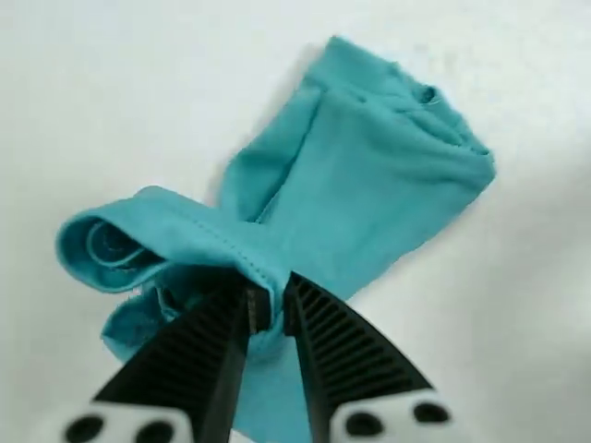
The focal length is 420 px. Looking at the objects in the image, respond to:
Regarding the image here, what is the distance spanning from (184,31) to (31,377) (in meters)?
0.253

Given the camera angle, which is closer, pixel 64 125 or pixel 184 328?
pixel 184 328

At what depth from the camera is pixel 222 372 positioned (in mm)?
91

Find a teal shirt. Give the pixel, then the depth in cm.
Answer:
(370,195), 21.9 cm

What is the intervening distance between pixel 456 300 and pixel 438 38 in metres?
0.150

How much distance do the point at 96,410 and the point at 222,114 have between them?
203mm

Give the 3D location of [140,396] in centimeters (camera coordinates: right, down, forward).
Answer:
(-3.0, 3.4, 8.2)

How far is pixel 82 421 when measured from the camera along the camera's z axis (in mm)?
72

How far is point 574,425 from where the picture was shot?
0.248 m

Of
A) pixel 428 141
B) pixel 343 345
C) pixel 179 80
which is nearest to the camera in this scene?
pixel 343 345

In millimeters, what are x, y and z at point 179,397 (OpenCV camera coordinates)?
(-23, 35, 82)

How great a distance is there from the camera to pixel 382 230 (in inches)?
8.70

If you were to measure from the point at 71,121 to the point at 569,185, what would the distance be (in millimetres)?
299

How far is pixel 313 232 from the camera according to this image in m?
0.218

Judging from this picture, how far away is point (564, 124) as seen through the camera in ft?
0.755

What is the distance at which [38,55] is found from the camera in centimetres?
26.3

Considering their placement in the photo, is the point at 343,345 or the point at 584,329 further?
the point at 584,329

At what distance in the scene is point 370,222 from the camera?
0.221m
